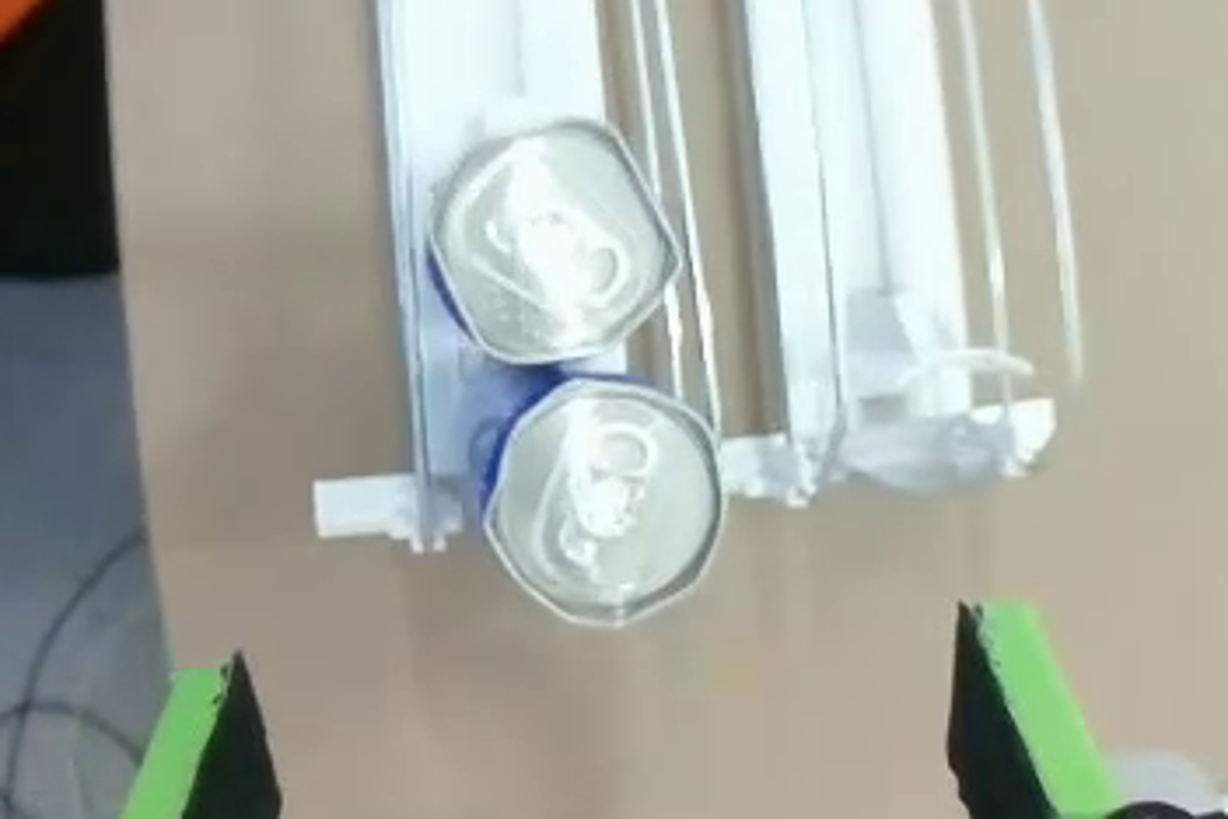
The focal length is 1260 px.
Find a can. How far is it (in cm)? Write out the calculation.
Position in the image: (547, 232)
Edges: (494, 136), (600, 349)
Span in pixels = sqrt((600 - 494)^2 + (349 - 136)^2) = 238 px
Actual span ≈ 4.9 cm
Depth = focal length * actual span / span in pixels = 1260 * 4.9 / 238 = 25.9 cm
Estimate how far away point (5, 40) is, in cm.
82.3
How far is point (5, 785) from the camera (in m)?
1.23
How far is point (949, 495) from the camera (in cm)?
41.7
